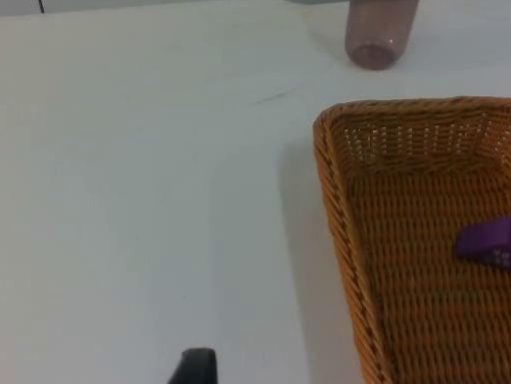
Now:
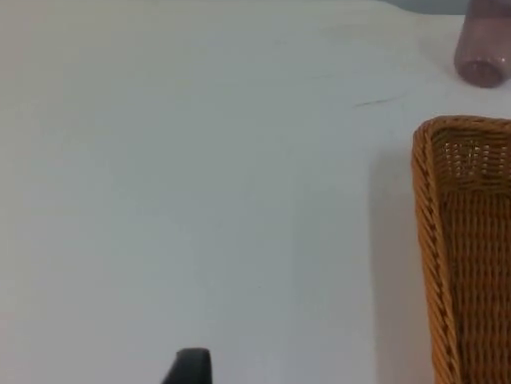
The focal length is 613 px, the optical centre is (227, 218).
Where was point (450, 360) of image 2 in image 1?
[372, 341]
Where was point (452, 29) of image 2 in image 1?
[339, 16]
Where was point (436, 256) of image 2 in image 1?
[347, 241]
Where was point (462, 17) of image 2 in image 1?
[346, 3]
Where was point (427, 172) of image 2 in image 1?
[330, 161]
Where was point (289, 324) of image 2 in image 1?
[216, 329]
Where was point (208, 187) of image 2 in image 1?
[119, 203]
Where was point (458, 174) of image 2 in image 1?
[361, 158]
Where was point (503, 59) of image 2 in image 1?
[391, 40]
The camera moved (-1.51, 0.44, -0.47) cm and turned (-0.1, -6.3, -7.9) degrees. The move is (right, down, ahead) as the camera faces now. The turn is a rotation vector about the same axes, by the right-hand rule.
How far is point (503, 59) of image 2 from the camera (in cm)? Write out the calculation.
In image 1: (391, 40)
Lens distortion: small
With the camera's turn undone = (391, 40) rotated by (0.1, 6.3, 7.9) degrees = (490, 62)
Shift in x = 490 - 503 = -13 px
Pixels from centre = 490 - 227 = 263 px
Depth = (focal length × move right - pixels from centre × move ahead) / shift = (613 × (-1.51) - 263 × (-0.47)) / (-13) = (-925.63 - (-123.61)) / (-13) = -802.02 / (-13) = 61.7 cm
